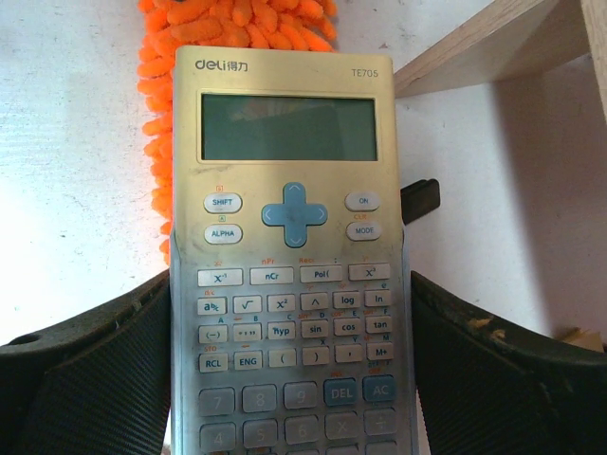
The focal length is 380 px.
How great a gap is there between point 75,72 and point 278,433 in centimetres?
17.5

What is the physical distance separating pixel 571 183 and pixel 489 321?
0.867 feet

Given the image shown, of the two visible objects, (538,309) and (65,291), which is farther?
(538,309)

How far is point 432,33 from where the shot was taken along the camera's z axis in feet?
0.804

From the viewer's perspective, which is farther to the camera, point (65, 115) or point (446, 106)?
point (446, 106)

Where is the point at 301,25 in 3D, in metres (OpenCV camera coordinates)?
(-0.001, -0.094, 0.171)

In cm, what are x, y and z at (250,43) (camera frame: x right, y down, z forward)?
(-2.3, -8.2, 16.3)

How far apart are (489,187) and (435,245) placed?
0.062 m

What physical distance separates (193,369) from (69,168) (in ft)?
0.416

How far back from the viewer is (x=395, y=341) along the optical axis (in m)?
0.092

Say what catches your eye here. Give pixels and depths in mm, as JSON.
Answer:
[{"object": "duster", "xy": [237, 14], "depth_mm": 157}, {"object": "gold Deli calculator", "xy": [289, 256], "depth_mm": 120}]

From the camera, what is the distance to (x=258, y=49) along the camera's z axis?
12.7 cm

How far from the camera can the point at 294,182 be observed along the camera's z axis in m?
0.123

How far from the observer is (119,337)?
7.7cm

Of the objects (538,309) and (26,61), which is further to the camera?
(538,309)

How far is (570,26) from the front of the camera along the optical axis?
17.3 cm

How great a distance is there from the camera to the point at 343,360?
116 millimetres

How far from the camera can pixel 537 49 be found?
7.95 inches
